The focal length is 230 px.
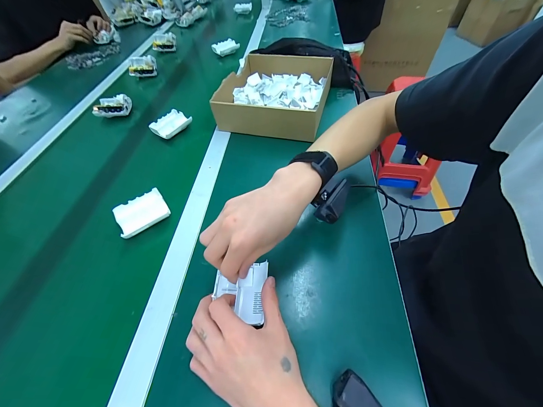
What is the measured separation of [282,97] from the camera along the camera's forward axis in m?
0.559

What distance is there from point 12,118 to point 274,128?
29.47 inches

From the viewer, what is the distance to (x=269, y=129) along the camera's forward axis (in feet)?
1.588

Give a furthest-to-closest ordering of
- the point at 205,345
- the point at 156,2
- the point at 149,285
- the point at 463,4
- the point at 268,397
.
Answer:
the point at 463,4
the point at 156,2
the point at 149,285
the point at 205,345
the point at 268,397

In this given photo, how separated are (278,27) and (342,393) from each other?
1103 mm

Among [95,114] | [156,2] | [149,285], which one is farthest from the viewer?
[156,2]

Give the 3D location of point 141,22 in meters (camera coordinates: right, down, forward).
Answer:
(-0.577, -0.802, 1.017)

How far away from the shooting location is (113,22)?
3.303ft

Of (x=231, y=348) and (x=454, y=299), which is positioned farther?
(x=454, y=299)

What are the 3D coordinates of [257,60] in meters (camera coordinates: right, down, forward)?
(-0.037, -0.367, 0.589)

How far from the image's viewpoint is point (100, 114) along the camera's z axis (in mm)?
575

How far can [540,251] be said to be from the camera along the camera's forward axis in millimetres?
186

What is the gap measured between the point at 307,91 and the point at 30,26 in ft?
3.824

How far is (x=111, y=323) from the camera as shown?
0.348 m

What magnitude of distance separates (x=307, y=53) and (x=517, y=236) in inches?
22.73

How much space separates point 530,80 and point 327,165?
17.8 centimetres

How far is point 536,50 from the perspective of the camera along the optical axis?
17.8 centimetres

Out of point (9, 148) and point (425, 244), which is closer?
point (425, 244)

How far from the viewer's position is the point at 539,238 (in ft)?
0.614

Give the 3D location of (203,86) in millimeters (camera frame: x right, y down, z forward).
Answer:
(-424, -726, 1422)

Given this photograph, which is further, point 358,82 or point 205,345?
point 358,82

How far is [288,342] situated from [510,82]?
0.315m

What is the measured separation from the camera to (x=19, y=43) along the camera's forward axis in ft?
2.961
